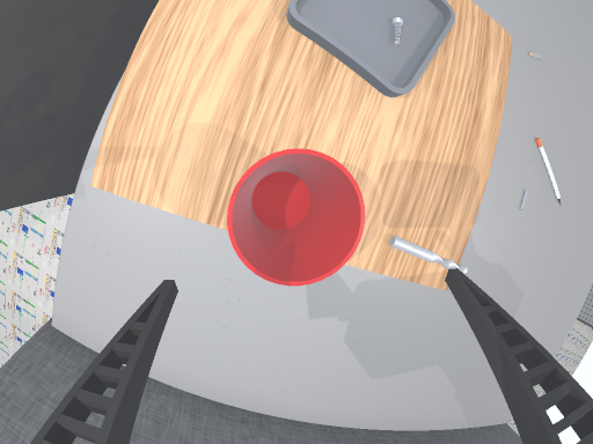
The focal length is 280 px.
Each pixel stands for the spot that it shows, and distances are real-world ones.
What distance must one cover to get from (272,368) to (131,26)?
832 mm

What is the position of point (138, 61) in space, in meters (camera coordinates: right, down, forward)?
(-0.156, -0.158, 0.219)

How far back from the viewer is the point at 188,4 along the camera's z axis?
0.702 feet

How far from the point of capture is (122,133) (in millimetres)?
231

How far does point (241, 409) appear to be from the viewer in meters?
0.319

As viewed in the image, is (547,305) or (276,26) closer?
(276,26)

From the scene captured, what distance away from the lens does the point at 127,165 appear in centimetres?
23.9

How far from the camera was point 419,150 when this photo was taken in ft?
0.936

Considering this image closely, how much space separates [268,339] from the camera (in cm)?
30.0

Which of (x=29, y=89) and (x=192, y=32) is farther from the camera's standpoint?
(x=29, y=89)

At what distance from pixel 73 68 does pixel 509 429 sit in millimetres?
1401

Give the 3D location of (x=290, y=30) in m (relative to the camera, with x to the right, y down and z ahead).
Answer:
(-0.006, -0.190, 0.238)

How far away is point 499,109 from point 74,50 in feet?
2.553

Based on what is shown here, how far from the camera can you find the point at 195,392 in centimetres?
30.1

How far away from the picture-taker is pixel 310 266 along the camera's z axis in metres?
0.200

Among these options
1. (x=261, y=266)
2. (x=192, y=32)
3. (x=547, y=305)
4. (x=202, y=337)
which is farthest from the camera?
(x=547, y=305)

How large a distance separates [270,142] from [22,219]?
4.233 ft
